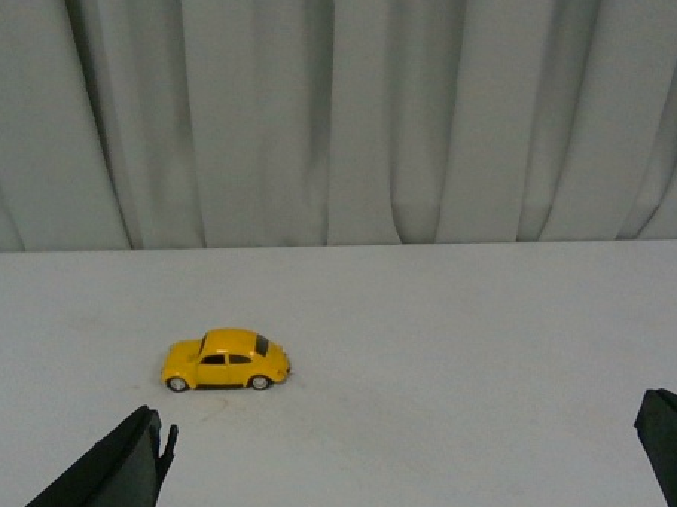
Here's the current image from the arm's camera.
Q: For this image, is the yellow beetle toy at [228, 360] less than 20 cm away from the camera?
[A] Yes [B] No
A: B
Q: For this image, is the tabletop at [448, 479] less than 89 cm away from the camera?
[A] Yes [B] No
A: A
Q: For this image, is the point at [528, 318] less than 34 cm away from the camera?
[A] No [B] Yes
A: A
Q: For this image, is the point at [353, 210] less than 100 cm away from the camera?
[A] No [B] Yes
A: B
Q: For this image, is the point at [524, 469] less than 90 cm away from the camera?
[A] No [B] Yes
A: B
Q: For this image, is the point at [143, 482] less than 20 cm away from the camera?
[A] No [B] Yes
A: B
